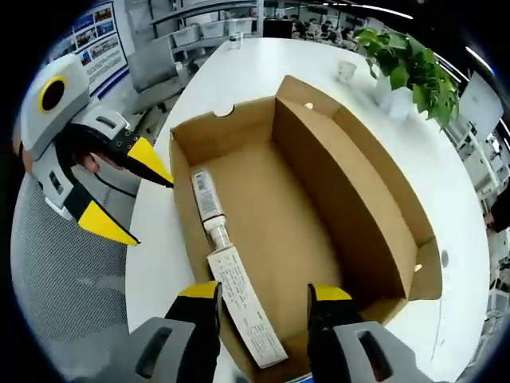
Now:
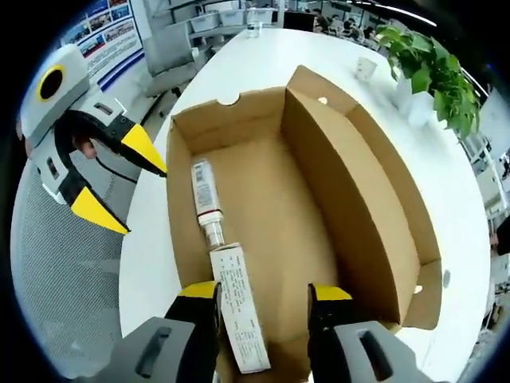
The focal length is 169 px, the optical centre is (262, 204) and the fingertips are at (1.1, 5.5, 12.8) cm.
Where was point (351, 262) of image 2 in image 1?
[351, 252]
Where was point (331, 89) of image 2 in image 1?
[317, 95]
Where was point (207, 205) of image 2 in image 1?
[211, 211]
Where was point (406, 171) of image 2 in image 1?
[393, 164]
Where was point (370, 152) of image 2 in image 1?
[357, 149]
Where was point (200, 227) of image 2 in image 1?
[206, 232]
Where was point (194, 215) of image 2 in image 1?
[200, 221]
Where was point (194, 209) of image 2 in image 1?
[199, 216]
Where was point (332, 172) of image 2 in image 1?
[324, 170]
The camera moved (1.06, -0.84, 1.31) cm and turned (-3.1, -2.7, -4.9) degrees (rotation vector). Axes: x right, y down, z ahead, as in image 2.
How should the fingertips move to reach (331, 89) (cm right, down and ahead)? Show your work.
Match in image 1: (317, 95)
Lens distortion: too large to triangulate
Estimated depth ≈ 20.0 cm
Right of the camera ≈ 10.7 cm
Down from the camera ≈ -17.7 cm
Offset = (right, down, depth) − fingertips = (10.7, -17.7, 20.0) − (1.1, 5.5, 12.8) = (9.6, -23.2, 7.2) cm
Between the fingers? no
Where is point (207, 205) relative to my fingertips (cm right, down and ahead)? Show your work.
Match in image 1: (211, 211)
Lens distortion: small
With the camera's turn undone = (211, 211) rotated by (3.1, 2.7, 4.9) degrees = (220, 198)
Disparity in x = 220 − 207 = 13 px
Pixels from centre = 220 − 262 = -42 px
Depth = (focal length × move right − pixels from centre × move ahead) ÷ disparity = (169 × 1.06 − (-42) × 1.31) ÷ 13 = (179.14 − (-55.02)) ÷ 13 = 234.16 ÷ 13 = 18.0 cm
Right of the camera = (x − centre x) × depth ÷ focal length = (207 − 262) × 18.0 ÷ 169 = -5.9 cm
Down from the camera = (y − centre y) × depth ÷ focal length = (205 − 204) × 18.0 ÷ 169 = 0.1 cm
Offset = (right, down, depth) − fingertips = (-5.9, 0.1, 18.0) − (1.1, 5.5, 12.8) = (-7.0, -5.4, 5.2) cm
Between the fingers? no
